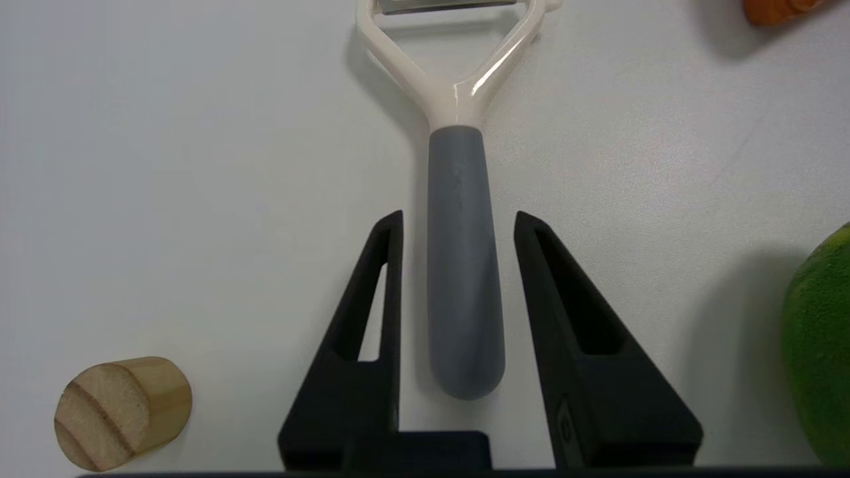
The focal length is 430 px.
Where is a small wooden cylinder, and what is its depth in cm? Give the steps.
Position in the image: (123, 411)
Endpoints: (100, 364), (142, 455)
Span in pixels = √((142 - 100)² + (455 - 364)²) = 100 px
Actual span ≈ 3.2 cm
Depth = focal length × actual span / span in pixels = 430 × 3.2 / 100 = 13.8 cm
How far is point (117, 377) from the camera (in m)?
0.14
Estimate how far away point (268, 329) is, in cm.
15.4
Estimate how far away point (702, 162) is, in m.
0.15
